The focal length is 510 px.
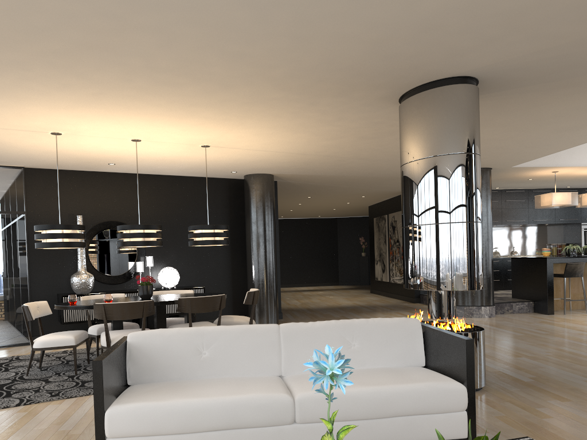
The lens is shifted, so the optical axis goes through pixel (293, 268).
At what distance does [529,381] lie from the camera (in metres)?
4.71

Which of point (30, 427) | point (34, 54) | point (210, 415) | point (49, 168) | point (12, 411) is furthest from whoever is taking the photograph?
point (49, 168)

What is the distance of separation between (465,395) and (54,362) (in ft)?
17.1

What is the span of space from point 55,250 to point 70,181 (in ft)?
3.72

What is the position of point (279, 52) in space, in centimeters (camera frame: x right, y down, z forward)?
(-10, -158, 372)

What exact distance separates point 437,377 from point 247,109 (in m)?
3.38

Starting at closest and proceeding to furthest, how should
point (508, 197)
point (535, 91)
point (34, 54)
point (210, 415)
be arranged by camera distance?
point (210, 415), point (34, 54), point (535, 91), point (508, 197)

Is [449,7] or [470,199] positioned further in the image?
[470,199]

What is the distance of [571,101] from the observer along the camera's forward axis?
518 centimetres

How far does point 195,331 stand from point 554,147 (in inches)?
261

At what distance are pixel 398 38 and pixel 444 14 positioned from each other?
409mm

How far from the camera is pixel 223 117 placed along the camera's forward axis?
536cm

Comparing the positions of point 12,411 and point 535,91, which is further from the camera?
point 535,91

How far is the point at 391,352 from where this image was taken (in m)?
3.33

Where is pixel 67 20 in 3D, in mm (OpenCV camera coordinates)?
(-1389, -1529, 3116)

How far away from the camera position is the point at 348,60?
390 centimetres

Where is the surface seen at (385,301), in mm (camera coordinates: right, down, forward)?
(2358, 851, 12971)

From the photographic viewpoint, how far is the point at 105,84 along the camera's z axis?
4.26 meters

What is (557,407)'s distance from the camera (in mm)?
3927

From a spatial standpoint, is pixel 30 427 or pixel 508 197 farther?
pixel 508 197

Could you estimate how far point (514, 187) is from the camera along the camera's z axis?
1220cm

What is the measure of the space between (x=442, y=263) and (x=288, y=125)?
8.17ft

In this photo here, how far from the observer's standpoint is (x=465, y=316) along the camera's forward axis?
448 centimetres
